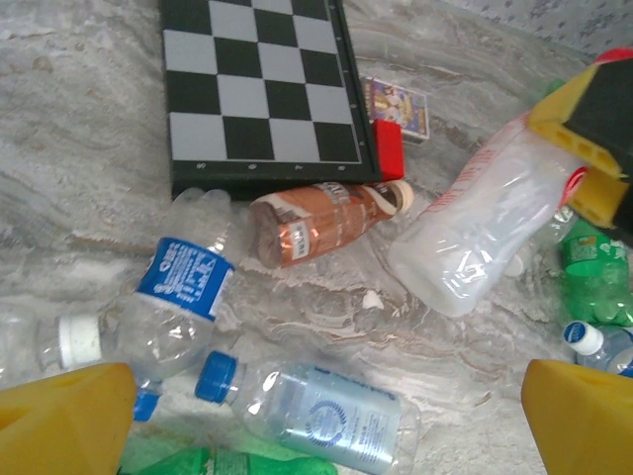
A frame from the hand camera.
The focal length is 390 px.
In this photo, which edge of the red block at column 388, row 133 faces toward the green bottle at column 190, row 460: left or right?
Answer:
Left.
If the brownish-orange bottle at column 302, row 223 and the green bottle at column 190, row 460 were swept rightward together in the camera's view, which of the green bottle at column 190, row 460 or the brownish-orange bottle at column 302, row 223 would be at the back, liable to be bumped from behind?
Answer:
The green bottle.
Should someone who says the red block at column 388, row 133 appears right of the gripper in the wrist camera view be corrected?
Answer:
No.
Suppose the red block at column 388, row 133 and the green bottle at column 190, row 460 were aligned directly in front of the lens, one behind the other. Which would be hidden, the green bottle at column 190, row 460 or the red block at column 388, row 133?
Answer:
The red block.
